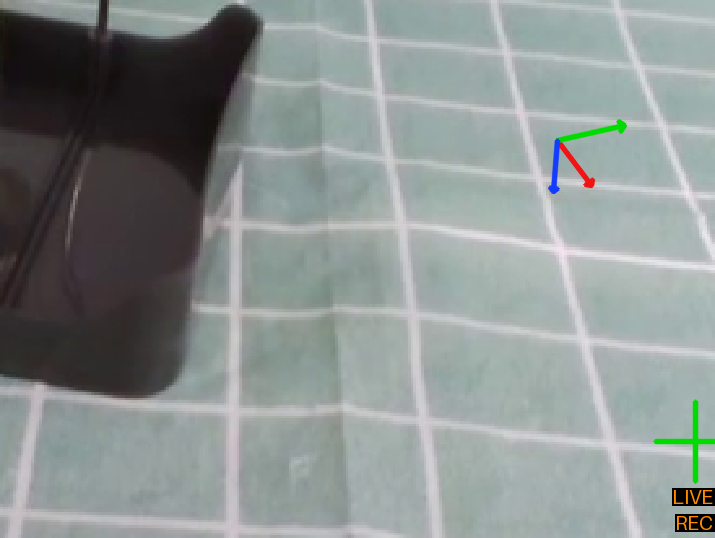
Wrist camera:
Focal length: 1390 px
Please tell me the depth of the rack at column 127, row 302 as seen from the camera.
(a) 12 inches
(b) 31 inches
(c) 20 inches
a
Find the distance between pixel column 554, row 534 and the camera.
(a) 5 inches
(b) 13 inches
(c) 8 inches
b
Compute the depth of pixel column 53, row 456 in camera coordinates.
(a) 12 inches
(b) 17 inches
a
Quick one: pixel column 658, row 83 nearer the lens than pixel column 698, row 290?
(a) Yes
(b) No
b
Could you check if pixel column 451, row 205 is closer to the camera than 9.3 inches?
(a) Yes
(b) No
b
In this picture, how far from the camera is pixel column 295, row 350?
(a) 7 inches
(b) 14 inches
b
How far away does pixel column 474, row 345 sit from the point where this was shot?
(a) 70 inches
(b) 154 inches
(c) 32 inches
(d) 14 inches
d
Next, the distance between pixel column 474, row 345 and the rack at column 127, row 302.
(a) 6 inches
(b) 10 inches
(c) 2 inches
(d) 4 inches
d
